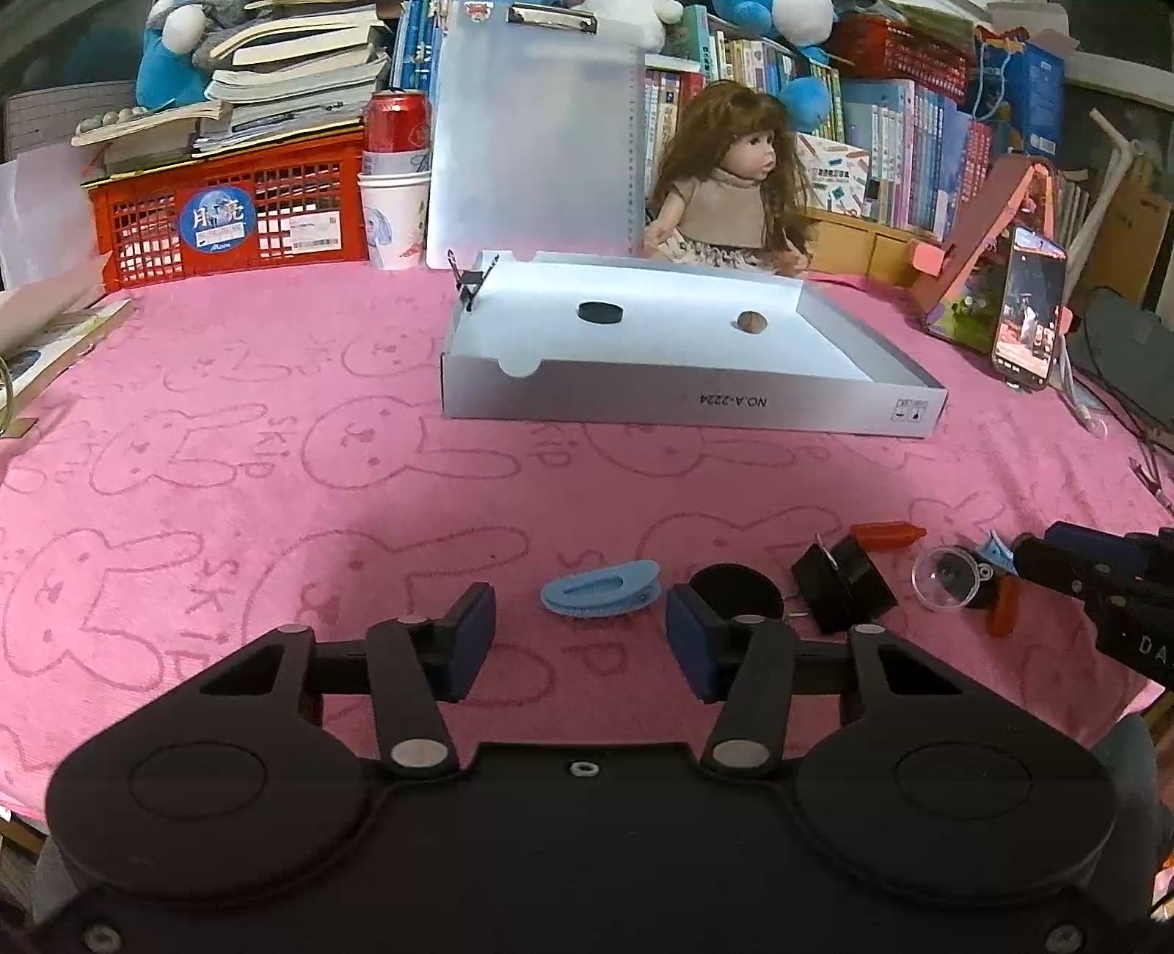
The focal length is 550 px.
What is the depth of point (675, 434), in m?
0.28
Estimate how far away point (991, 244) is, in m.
0.44
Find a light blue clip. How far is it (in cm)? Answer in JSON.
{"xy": [600, 585], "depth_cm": 17.7}
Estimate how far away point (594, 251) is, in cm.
53.2
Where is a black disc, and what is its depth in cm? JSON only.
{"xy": [600, 312], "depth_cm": 39.5}
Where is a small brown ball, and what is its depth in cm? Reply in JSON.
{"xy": [750, 321], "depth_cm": 41.1}
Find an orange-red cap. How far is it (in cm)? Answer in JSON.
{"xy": [885, 530], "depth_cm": 21.6}
